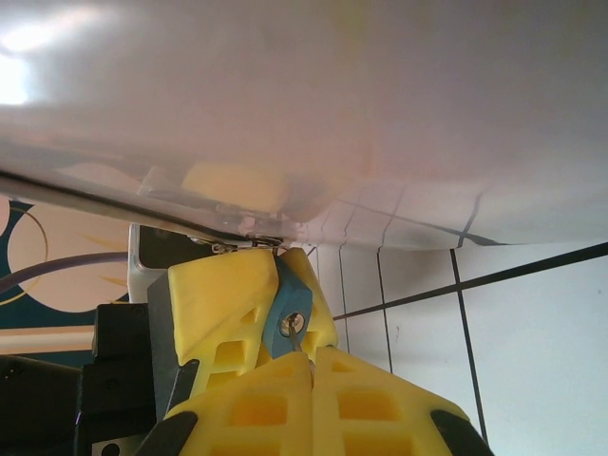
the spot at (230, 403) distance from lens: 6.8 centimeters
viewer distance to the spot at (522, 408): 15.1 centimeters
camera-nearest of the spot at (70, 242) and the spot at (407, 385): The spot at (407, 385)
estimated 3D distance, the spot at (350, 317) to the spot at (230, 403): 30.8 centimeters
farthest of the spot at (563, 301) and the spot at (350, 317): The spot at (350, 317)
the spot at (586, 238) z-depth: 12.3 centimeters
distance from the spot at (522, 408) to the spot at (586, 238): 7.5 centimeters
